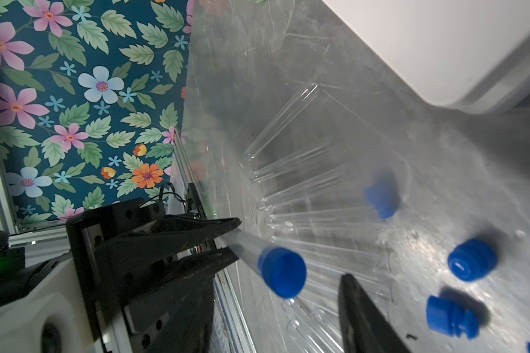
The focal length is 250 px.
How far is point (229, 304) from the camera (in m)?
0.398
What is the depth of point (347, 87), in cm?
19.2
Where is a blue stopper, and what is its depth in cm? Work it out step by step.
Location: (472, 259)
Endpoints: (455, 275), (488, 245)
Span in the image = sqrt((488 - 455)^2 + (275 - 245)^2) = 45 px
Actual span: about 2.1 cm
Distance from the camera = focal length * actual span / span in the image = 250 * 2.1 / 45 = 11.7 cm
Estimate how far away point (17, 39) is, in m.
0.503
